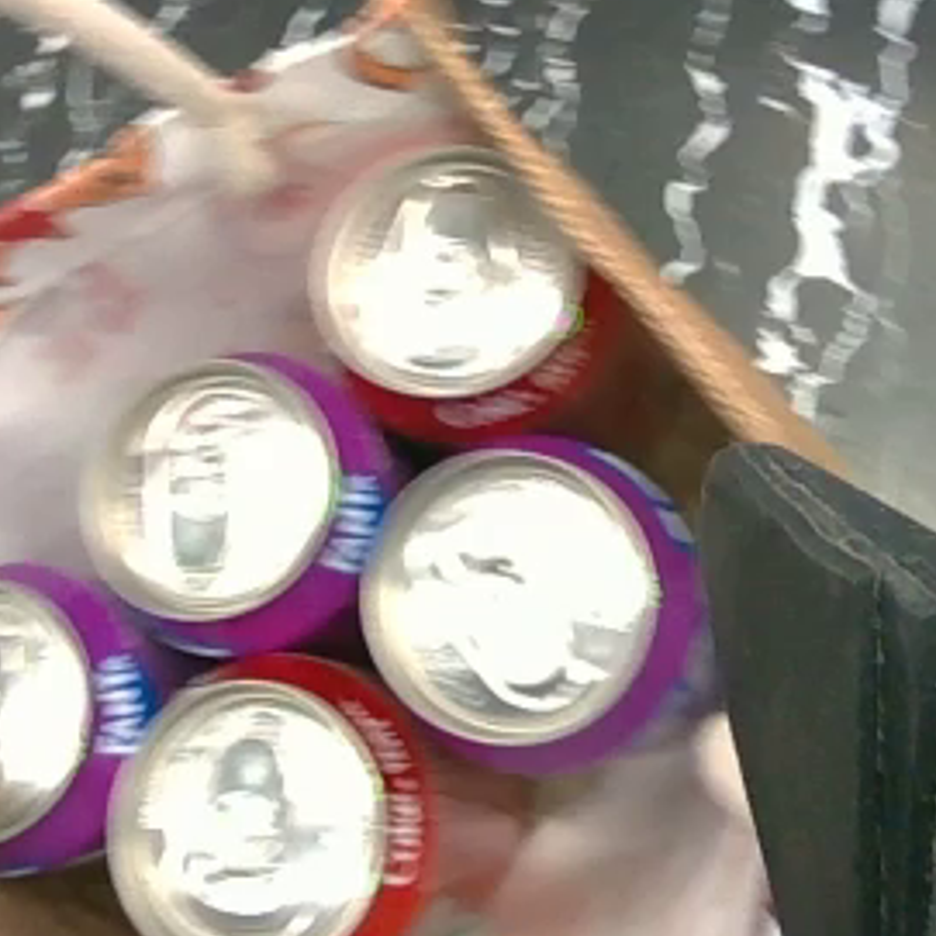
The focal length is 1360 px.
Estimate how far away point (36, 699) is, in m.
0.274
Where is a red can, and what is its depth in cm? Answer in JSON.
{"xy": [295, 841], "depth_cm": 24.9}
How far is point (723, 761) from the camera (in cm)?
21.9
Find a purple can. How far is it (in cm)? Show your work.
Position in the image: (533, 606)
Edge pixels: (505, 439), (558, 773)
Size in pixels = sqrt((558 - 505)^2 + (773 - 439)^2) = 338 px
True size ≈ 6.2 cm
Depth = focal length * true size / size in pixels = 1360 * 6.2 / 338 = 24.9 cm
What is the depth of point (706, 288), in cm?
37.5
